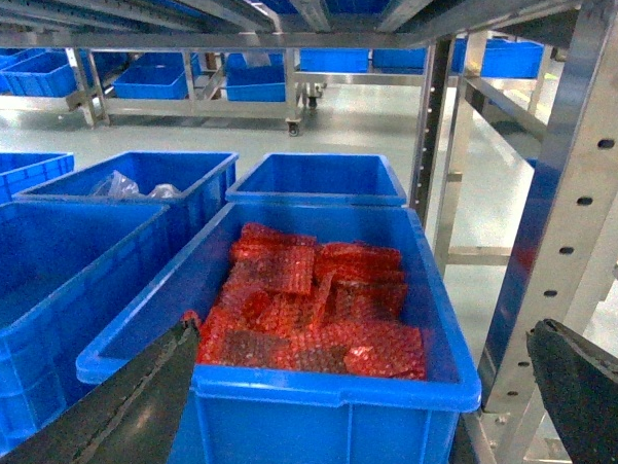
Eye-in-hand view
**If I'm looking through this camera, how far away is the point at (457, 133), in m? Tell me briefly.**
The point at (457, 133) is at a depth of 0.940 meters.

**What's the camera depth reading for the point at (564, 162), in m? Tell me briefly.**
The estimated depth of the point at (564, 162) from the camera is 0.327 meters.

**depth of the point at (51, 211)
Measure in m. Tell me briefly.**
In camera coordinates, the point at (51, 211) has a depth of 0.804 meters.

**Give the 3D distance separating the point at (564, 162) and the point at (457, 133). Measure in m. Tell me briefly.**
Between the point at (564, 162) and the point at (457, 133), the distance is 0.651 meters.

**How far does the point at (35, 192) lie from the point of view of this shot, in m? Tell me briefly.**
Seen from the camera, the point at (35, 192) lies at a depth of 0.874 meters.

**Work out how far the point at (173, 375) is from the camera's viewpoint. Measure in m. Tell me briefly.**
The depth of the point at (173, 375) is 0.085 meters.

